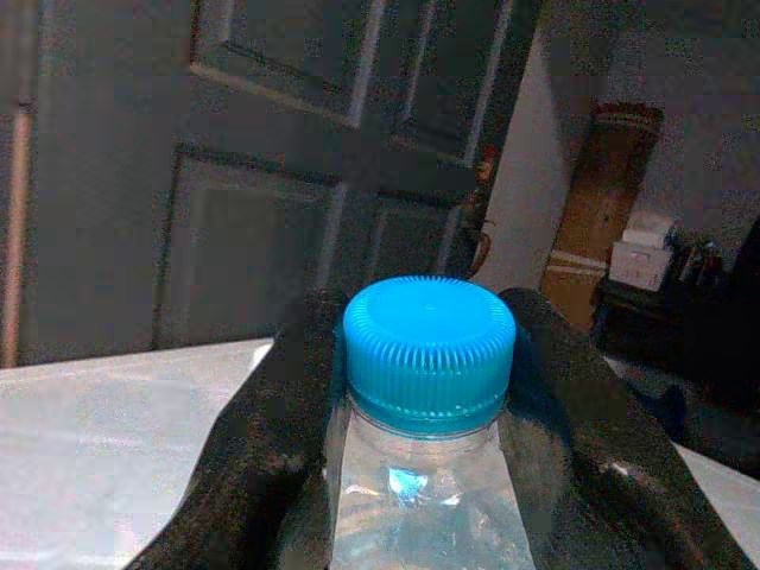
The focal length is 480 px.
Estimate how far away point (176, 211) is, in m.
0.50
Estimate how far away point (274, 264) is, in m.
0.62
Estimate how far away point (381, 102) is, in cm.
66.9
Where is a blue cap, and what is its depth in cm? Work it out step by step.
Location: (429, 339)
Opposite edges: (348, 356), (512, 356)
Size in the image = 512 - 348 = 164 px
Actual size ~ 2.6 cm
Depth = focal length * actual size / size in the image = 480 * 2.6 / 164 = 7.6 cm
